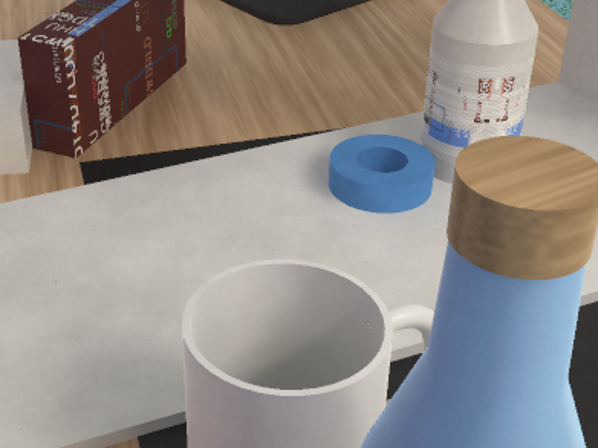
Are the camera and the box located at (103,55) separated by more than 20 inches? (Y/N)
Y.
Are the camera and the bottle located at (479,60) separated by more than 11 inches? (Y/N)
Y.
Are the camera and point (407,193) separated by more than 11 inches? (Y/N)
Y.
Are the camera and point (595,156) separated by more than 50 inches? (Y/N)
N.
